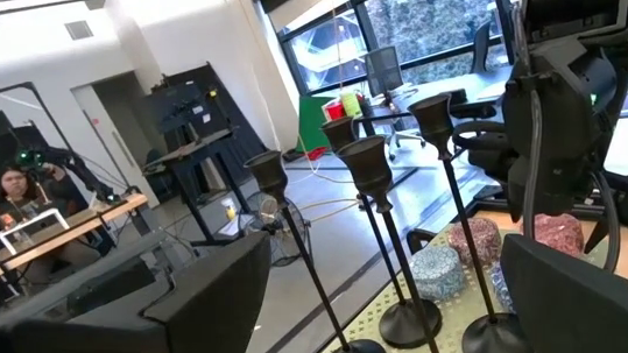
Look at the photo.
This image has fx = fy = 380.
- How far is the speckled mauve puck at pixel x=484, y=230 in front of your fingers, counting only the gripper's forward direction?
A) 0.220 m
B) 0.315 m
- B
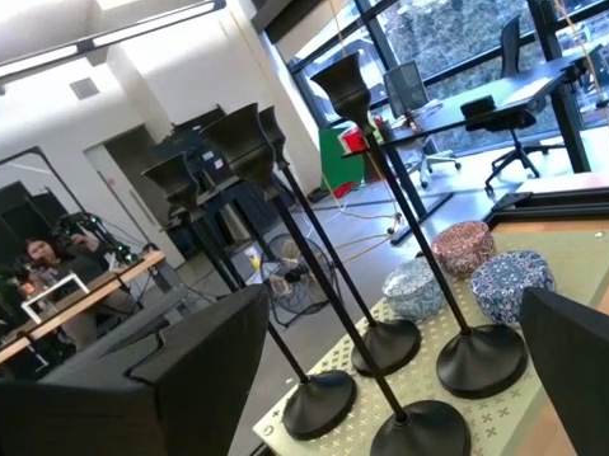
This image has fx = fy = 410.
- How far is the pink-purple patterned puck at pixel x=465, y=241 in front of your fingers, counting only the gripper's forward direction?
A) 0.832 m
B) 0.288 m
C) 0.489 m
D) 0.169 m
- B
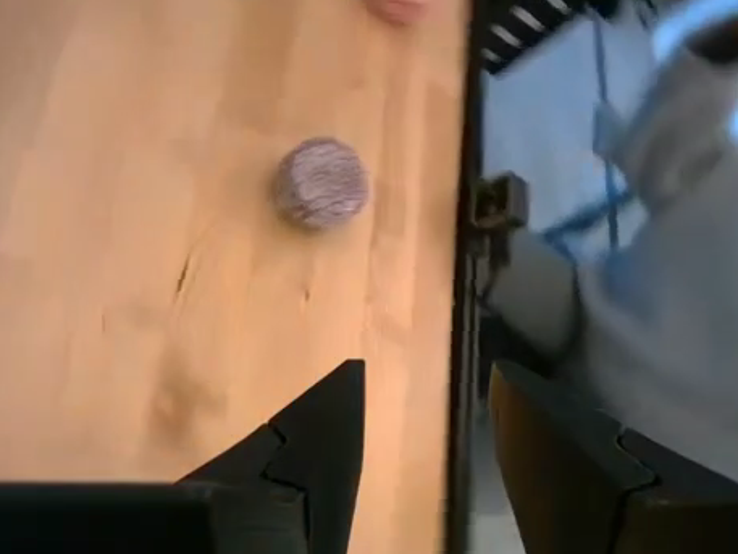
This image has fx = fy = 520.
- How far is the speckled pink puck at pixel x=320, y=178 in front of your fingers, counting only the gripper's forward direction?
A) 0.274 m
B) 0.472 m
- A
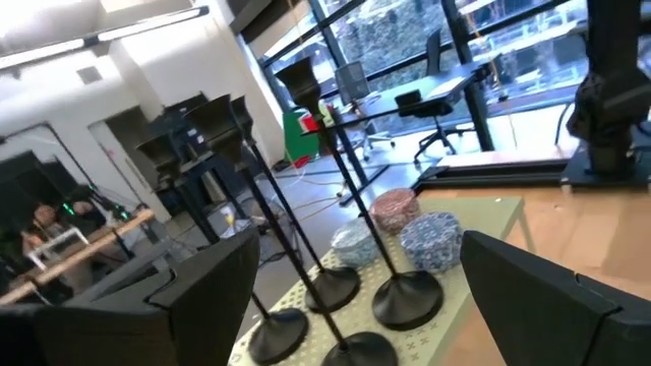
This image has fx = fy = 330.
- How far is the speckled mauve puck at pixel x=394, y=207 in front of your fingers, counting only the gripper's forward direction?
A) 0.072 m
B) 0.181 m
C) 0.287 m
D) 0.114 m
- C
